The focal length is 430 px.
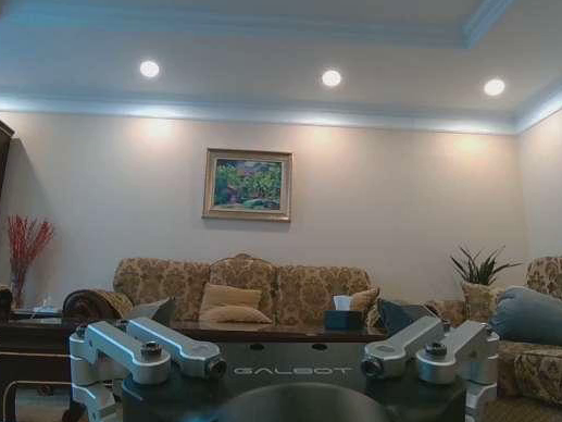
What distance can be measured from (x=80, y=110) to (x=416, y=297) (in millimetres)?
3340

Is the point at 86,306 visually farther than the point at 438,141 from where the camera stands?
No

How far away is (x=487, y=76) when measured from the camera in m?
3.598

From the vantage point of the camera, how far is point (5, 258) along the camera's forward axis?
3.442m

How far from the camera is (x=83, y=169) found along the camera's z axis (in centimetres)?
368.4

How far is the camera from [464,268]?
3813mm

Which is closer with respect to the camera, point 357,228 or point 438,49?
point 438,49

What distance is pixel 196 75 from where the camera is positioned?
359.6cm

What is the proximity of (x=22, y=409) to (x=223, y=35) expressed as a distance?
2.656m

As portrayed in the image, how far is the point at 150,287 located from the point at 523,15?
3238 mm

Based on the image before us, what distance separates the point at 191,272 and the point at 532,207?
3031 millimetres

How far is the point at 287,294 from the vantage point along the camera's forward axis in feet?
10.792

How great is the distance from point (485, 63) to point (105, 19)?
2902 millimetres

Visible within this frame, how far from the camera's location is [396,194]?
392.4cm

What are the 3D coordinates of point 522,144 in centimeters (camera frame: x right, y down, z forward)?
(226.7, -63.2, 410.1)

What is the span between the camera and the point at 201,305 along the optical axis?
316.1 centimetres

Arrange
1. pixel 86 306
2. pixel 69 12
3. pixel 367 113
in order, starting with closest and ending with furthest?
pixel 86 306, pixel 69 12, pixel 367 113

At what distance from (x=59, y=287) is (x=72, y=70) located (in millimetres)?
1837

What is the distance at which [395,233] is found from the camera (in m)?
3.830

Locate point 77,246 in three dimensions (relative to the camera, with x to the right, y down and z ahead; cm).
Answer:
(-172.9, 30.0, 351.5)

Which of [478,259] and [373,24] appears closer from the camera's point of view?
[373,24]

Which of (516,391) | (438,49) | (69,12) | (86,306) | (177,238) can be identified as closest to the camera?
(516,391)

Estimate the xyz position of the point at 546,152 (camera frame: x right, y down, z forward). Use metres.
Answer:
(2.291, -0.505, 3.781)
